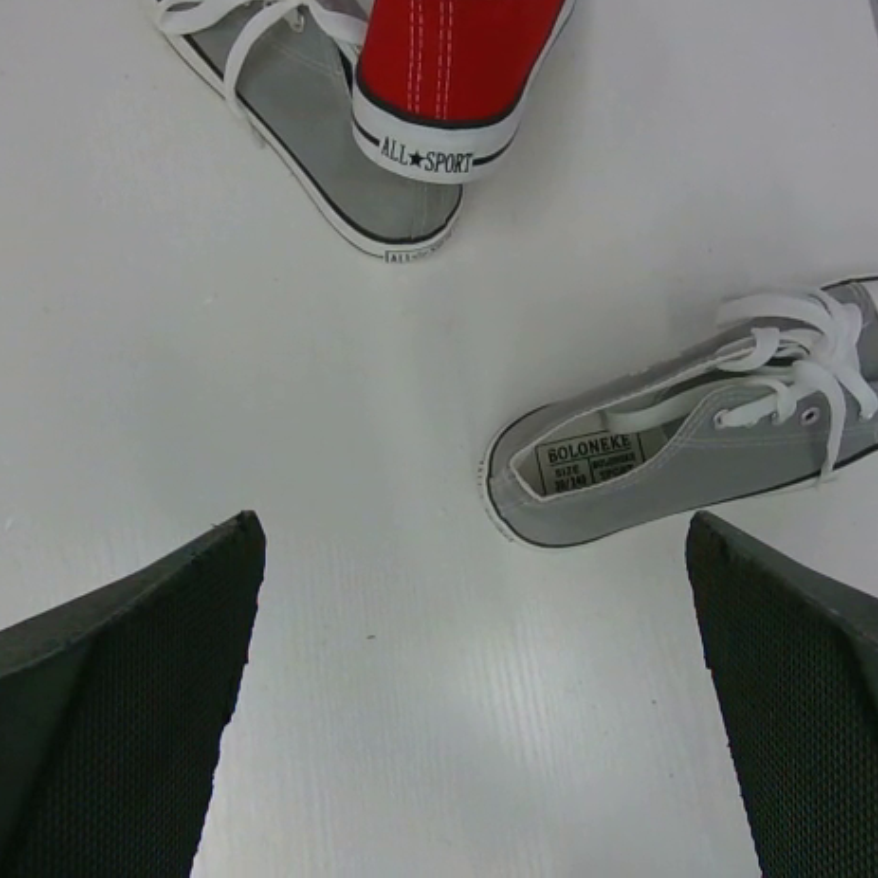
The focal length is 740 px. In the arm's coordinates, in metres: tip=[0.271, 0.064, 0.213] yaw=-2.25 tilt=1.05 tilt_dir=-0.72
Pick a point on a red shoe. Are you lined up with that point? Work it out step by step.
Red shoe: at (459, 38)
Going straight down, the gripper lands at: (443, 549)
Offset right in the picture: about 0.000 m
Offset up in the picture: about 0.164 m
Picture right, in the arm's axes = (cos(yaw), sin(yaw)) = (cos(-2.25), sin(-2.25)) = (-0.628, -0.778)
Picture up, in the arm's axes = (-sin(yaw), cos(yaw)) = (0.778, -0.628)
Move = offset right * picture right + offset up * picture up = 0.000 * (-0.628, -0.778) + 0.164 * (0.778, -0.628) = (0.128, -0.103) m
Target = tip + move = (0.271, 0.064) + (0.128, -0.103) = (0.399, -0.039) m
Distance to move = sqrt(0.128^2 + (-0.103)^2) = 0.164 m
Lined up (within 0.02 m)? 0.164 >= 0.02, so no
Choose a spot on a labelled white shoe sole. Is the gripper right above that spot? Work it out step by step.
Labelled white shoe sole: at (414, 148)
Going straight down, the gripper lands at: (443, 549)
Offset right in the picture: about -0.014 m
Offset up in the picture: about 0.140 m
Picture right, in the arm's axes = (cos(yaw), sin(yaw)) = (cos(-2.25), sin(-2.25)) = (-0.628, -0.778)
Picture up, in the arm's axes = (-sin(yaw), cos(yaw)) = (0.778, -0.628)
Move = offset right * picture right + offset up * picture up = -0.014 * (-0.628, -0.778) + 0.140 * (0.778, -0.628) = (0.118, -0.077) m
Target = tip + move = (0.271, 0.064) + (0.118, -0.077) = (0.389, -0.013) m
Distance to move = sqrt(0.118^2 + (-0.077)^2) = 0.141 m
Lined up (within 0.02 m)? 0.141 >= 0.02, so no
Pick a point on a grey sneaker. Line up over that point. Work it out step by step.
Grey sneaker: at (814, 380)
Going straight down, the gripper lands at: (443, 549)
Offset right in the picture: about 0.148 m
Offset up in the picture: about 0.065 m
Picture right, in the arm's axes = (cos(yaw), sin(yaw)) = (cos(-2.25), sin(-2.25)) = (-0.628, -0.778)
Picture up, in the arm's axes = (-sin(yaw), cos(yaw)) = (0.778, -0.628)
Move = offset right * picture right + offset up * picture up = 0.148 * (-0.628, -0.778) + 0.065 * (0.778, -0.628) = (-0.042, -0.156) m
Target = tip + move = (0.271, 0.064) + (-0.042, -0.156) = (0.229, -0.092) m
Distance to move = sqrt((-0.042)^2 + (-0.156)^2) = 0.162 m
Lined up already (within 0.02 m)? 0.162 >= 0.02, so no
